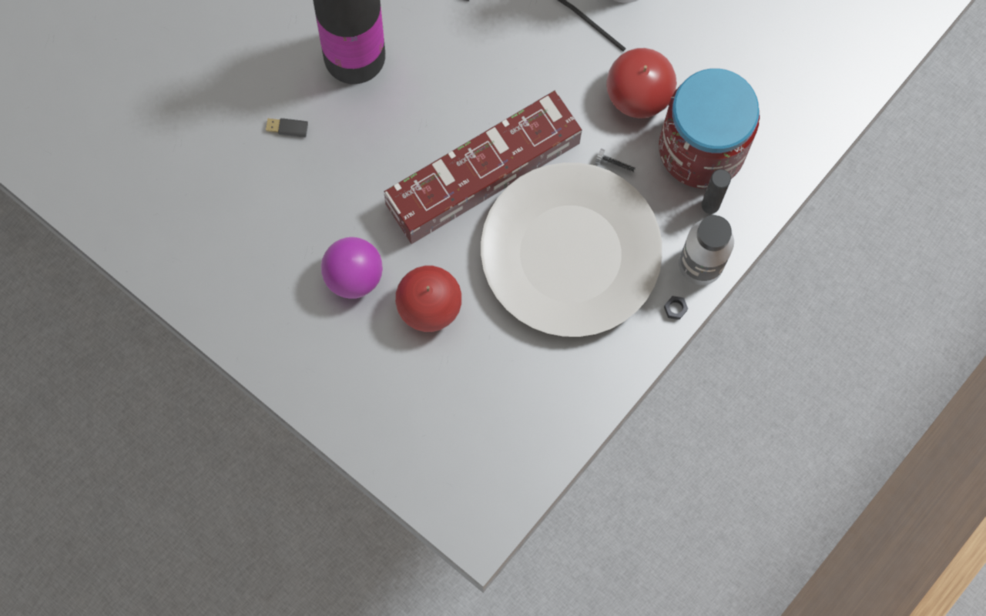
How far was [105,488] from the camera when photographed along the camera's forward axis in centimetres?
266.9

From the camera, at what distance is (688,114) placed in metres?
1.740

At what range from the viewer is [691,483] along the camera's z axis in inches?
105.61

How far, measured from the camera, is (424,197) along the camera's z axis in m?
1.789

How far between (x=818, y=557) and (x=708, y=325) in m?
0.356

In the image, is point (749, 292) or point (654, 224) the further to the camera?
point (749, 292)

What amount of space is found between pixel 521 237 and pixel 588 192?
2.99 inches

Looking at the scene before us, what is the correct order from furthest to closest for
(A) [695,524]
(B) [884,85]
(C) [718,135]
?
(A) [695,524] > (B) [884,85] > (C) [718,135]

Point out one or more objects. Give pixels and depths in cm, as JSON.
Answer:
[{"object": "plug", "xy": [287, 127], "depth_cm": 183.9}, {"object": "bottle", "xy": [706, 250], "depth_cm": 173.2}]

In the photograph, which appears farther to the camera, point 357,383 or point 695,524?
point 695,524

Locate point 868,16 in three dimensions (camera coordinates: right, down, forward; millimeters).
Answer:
(364, -283, 1886)

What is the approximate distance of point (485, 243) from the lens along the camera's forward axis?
180.0 centimetres

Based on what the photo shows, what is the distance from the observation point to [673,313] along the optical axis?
5.893ft

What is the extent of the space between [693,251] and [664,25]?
0.861 feet

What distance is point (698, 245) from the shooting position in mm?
1735

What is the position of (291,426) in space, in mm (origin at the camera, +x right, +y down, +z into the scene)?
(-184, 109, 1775)

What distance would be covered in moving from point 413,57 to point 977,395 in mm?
886

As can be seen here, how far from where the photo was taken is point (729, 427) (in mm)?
2703
